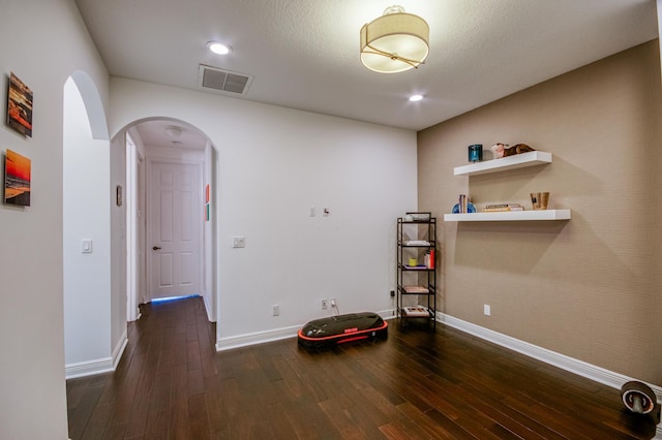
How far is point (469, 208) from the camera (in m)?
3.502
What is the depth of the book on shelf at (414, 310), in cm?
396.3
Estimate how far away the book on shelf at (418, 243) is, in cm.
393.9
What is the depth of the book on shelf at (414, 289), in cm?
406.2
